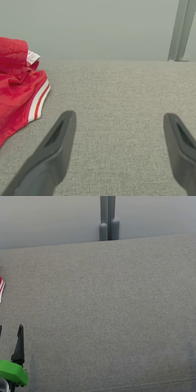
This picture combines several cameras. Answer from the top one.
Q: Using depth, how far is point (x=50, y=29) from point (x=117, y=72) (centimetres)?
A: 39.8 centimetres
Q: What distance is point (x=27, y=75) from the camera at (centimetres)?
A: 32.5 centimetres
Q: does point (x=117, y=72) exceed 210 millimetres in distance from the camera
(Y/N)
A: Y
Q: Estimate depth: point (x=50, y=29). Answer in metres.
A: 0.705 metres
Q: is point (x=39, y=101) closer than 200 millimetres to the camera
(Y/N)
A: N
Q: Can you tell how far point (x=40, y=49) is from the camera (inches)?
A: 29.0 inches
